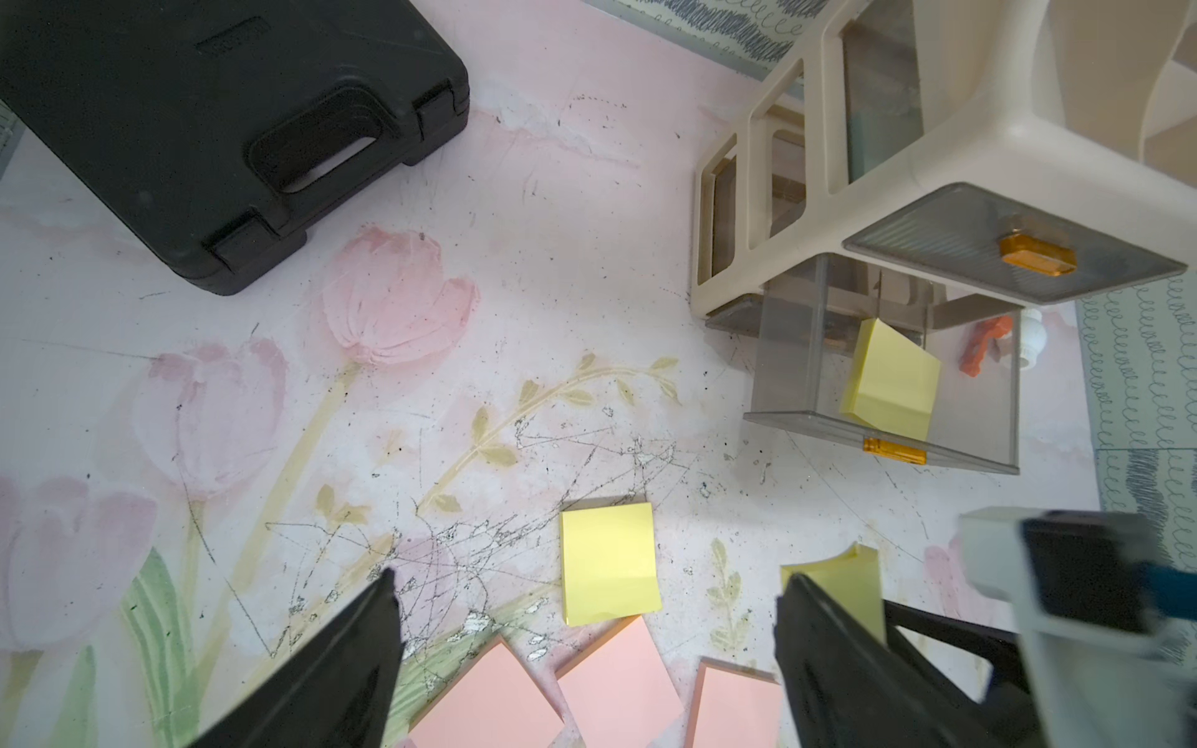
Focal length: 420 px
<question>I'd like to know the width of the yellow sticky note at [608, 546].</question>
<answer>Somewhere near 75 mm.</answer>
